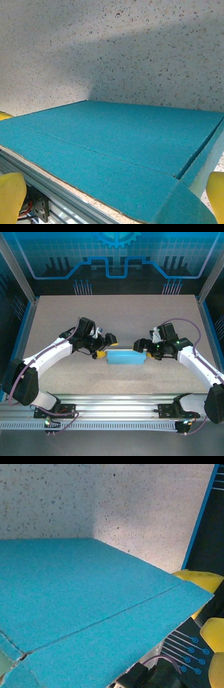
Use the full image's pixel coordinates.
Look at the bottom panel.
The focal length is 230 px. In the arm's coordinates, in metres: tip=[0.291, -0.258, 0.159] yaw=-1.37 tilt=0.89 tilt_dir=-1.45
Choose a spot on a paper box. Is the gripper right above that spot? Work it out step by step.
Paper box: pixel (53, 596)
Spot straight below the gripper: (63, 644)
Gap right in the picture: about 0.024 m (measured parallel to the ground, though from here the point appears left of the landing spot)
Gap up in the picture: about -0.003 m
Picture right, in the arm's axes = (cos(yaw), sin(yaw)) = (cos(-1.37), sin(-1.37)) = (0.199, -0.980)
Picture up, in the arm's axes = (-sin(yaw), cos(yaw)) = (0.980, 0.199)
Move = gap right * picture right + gap up * picture up = 0.024 * (0.199, -0.980) + (-0.003) * (0.980, 0.199) = (0.002, -0.024) m
Goal = tip + move = (0.291, -0.258) + (0.002, -0.024) = (0.293, -0.282) m
Length of the move = sqrt(0.002^2 + (-0.024)^2) = 0.024 m
Lined up (within 0.02 m)? 0.024 >= 0.02, so no
